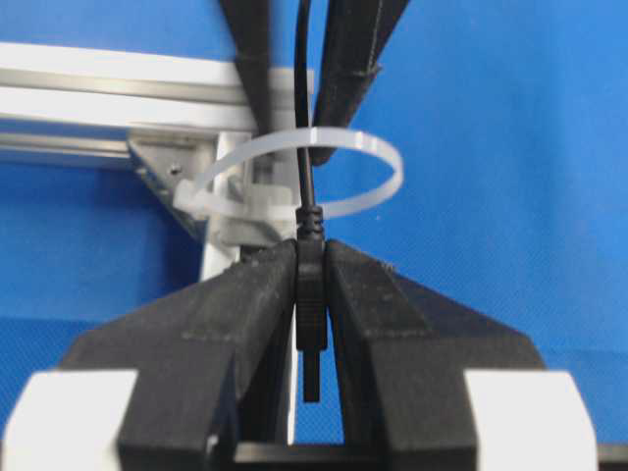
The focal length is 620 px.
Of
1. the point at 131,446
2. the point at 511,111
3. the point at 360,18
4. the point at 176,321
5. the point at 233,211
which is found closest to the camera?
the point at 131,446

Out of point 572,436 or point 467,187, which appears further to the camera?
point 467,187

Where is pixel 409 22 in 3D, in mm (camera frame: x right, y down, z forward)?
(46, -90, 267)

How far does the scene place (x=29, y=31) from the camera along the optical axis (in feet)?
0.796

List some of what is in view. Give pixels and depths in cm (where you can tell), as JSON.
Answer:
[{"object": "thin black wire", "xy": [305, 177]}, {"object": "triangular corner bracket", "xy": [162, 167], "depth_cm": 19.6}]

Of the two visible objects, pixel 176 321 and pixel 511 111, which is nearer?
pixel 176 321

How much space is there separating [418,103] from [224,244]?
11.1 centimetres

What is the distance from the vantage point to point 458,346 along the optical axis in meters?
0.072

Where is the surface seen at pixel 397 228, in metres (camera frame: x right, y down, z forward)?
(0.034, -0.001, 0.222)

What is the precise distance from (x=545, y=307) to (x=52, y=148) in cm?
17.6

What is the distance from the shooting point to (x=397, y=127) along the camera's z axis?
0.242 metres

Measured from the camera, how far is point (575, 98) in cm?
25.8

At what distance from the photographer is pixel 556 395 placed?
65 mm

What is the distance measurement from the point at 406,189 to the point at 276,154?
0.200 feet

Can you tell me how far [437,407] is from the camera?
0.064m

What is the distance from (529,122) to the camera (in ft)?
0.821

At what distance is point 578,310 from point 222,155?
133 mm

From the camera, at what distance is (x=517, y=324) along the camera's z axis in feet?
0.692
